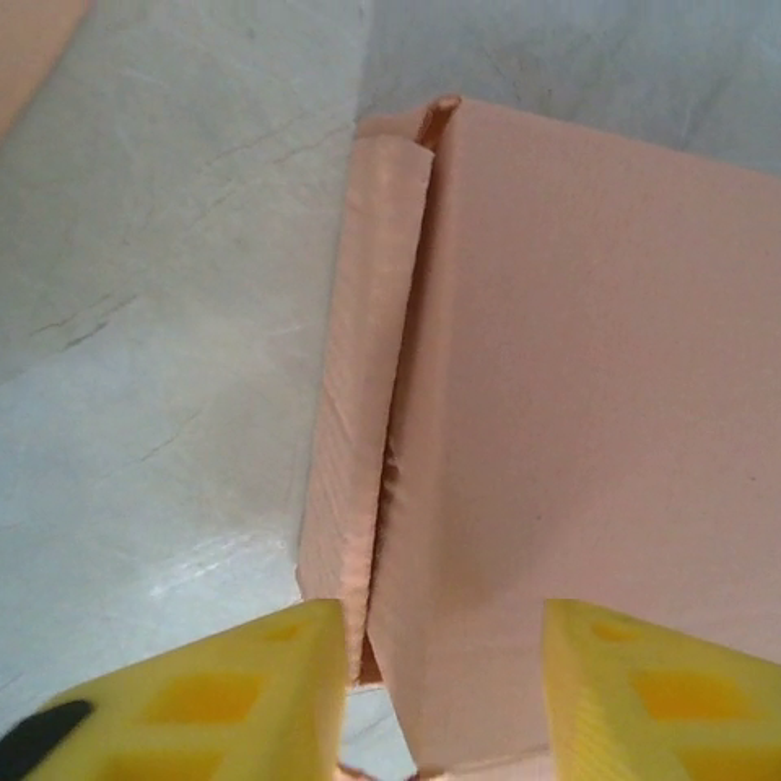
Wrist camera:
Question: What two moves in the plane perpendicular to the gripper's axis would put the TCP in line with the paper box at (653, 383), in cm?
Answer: It's 3.6 centimeters right and 2.5 centimeters up.

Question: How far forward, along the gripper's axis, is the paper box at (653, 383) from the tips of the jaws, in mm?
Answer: 33 millimeters or so.

